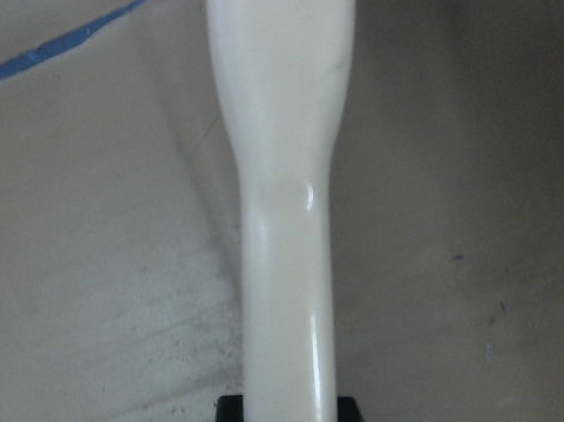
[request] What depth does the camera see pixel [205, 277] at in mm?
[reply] Maybe 349 millimeters.
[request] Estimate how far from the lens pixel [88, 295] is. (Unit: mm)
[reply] It's roughly 357 millimeters from the lens.
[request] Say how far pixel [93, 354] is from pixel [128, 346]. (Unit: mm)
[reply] Estimated: 26 millimeters.
